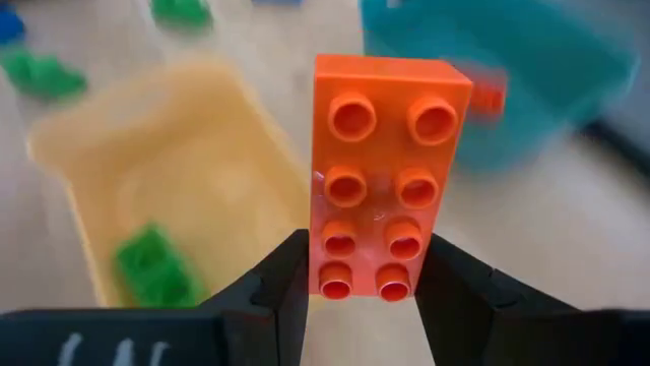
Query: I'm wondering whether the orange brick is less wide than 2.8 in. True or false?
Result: true
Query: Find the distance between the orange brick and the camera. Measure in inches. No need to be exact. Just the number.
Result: 3
